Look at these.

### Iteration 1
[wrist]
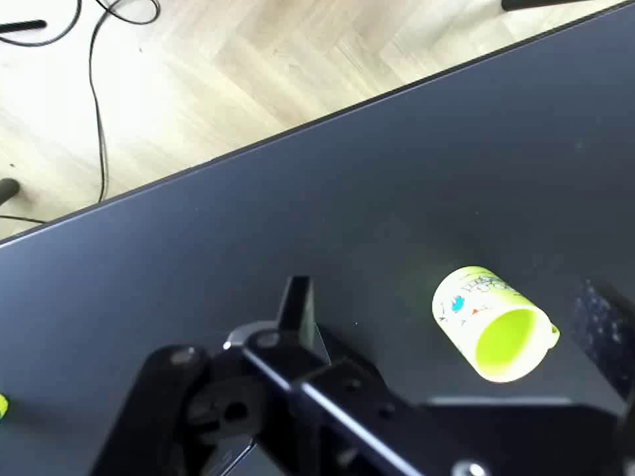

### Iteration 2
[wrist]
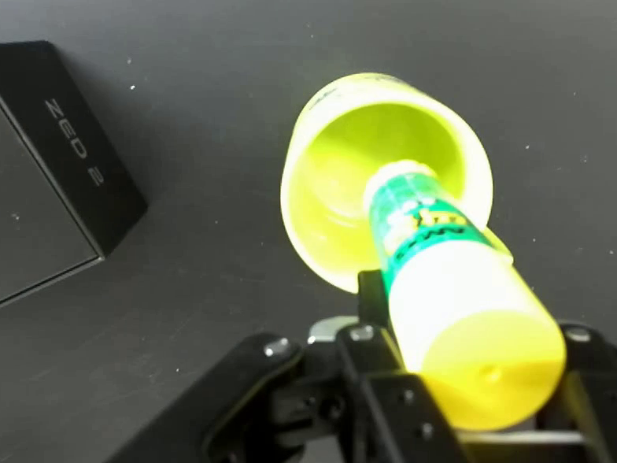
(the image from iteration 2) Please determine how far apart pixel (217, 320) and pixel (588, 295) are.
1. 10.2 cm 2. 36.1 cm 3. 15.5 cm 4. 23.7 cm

4. 23.7 cm

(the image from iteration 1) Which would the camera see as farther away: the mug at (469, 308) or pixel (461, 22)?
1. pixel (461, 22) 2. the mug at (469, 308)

1. pixel (461, 22)

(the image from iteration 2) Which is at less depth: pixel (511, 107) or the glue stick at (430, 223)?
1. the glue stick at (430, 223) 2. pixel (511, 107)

1. the glue stick at (430, 223)

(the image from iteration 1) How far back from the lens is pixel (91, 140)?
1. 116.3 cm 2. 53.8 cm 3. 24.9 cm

1. 116.3 cm

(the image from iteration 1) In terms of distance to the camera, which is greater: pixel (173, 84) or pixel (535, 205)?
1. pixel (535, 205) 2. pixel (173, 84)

2. pixel (173, 84)

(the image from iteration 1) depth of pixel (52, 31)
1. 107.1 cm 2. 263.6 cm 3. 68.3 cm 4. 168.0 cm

1. 107.1 cm

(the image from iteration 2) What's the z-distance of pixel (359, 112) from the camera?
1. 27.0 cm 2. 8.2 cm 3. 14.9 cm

1. 27.0 cm

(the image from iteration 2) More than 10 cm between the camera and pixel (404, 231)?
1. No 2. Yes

2. Yes

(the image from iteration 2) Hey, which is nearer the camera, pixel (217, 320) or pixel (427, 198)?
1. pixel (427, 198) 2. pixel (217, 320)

1. pixel (427, 198)

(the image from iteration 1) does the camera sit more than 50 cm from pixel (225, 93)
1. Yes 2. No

1. Yes

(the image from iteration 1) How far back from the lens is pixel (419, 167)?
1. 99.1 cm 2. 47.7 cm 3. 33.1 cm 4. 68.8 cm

2. 47.7 cm

